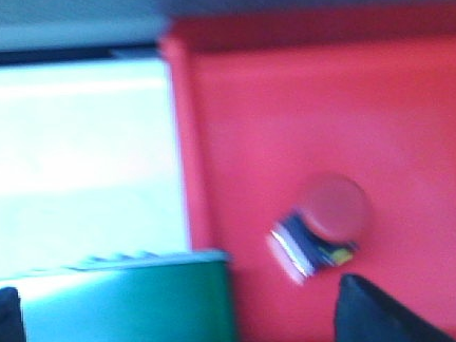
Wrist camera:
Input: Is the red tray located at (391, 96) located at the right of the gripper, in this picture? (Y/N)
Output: Y
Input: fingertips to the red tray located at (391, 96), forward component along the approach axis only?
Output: 29cm
